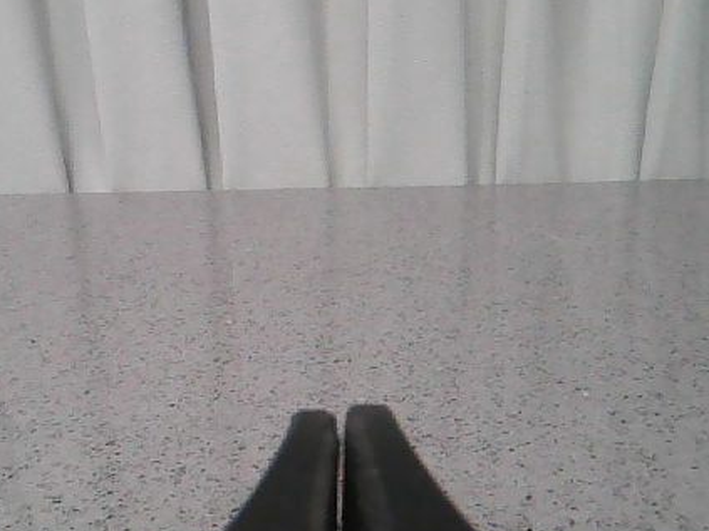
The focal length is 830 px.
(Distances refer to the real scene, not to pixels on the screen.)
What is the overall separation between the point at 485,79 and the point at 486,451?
1.532ft

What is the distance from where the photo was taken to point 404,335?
456 millimetres

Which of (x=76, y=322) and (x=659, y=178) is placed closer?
(x=76, y=322)

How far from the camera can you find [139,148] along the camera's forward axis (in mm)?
742

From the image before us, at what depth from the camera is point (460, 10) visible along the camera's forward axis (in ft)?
2.335

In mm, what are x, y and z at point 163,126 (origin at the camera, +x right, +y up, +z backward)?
(-171, 124, -735)

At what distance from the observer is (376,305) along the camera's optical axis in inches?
19.54

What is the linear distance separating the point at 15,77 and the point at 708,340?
59.4 cm

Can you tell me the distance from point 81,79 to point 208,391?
17.07 inches

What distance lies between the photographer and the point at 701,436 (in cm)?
35.4

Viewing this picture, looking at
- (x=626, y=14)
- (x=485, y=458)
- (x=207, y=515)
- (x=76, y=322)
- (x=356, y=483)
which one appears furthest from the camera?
(x=626, y=14)

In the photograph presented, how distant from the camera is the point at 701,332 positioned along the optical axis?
455 millimetres

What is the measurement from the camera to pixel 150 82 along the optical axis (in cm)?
72.1

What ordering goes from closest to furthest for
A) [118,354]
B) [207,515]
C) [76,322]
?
[207,515] → [118,354] → [76,322]

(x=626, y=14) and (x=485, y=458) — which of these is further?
(x=626, y=14)

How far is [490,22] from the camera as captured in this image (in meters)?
0.726

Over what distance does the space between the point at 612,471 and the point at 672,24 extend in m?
0.505

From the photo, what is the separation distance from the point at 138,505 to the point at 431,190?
47.8cm

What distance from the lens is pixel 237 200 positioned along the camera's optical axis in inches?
28.34

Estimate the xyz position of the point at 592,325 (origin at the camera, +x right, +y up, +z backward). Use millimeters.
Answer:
(132, -34, -464)

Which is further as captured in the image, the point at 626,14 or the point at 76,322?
the point at 626,14

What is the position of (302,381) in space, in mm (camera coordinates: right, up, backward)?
(-26, -57, -408)

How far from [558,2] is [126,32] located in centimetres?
36.9
